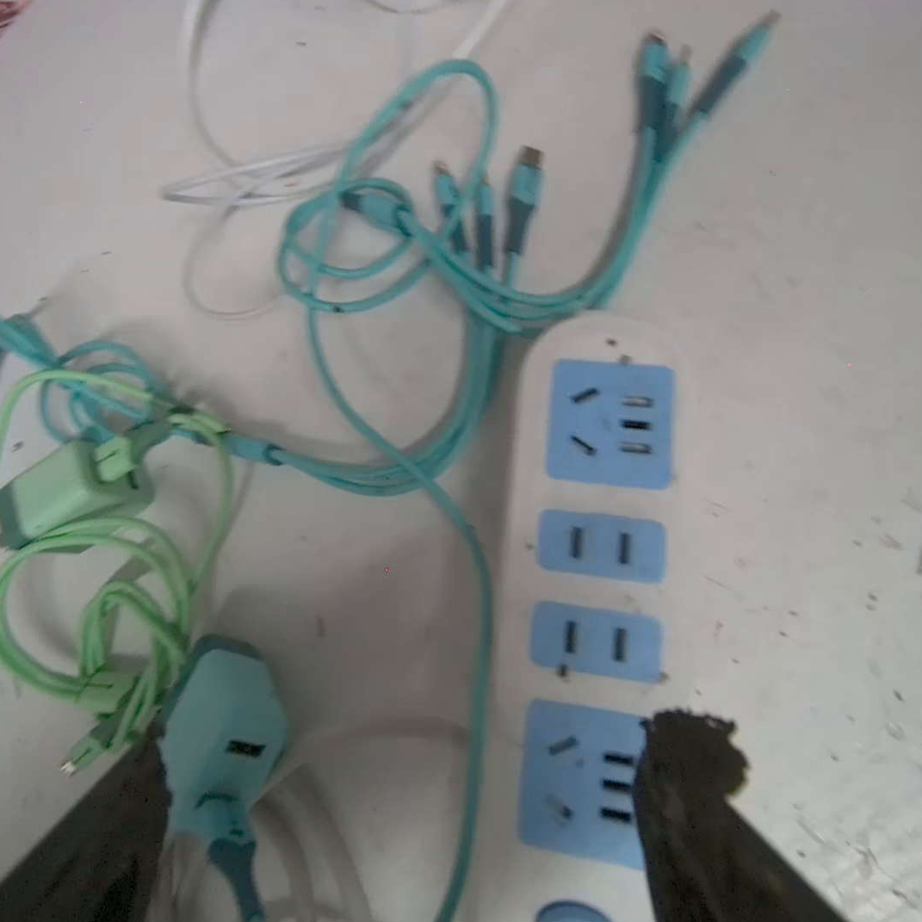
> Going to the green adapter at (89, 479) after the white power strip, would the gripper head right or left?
Left.
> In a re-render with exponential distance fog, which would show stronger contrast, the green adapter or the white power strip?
The white power strip.
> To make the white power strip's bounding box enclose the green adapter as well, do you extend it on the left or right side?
Left.
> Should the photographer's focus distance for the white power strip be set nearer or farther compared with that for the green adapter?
Nearer.
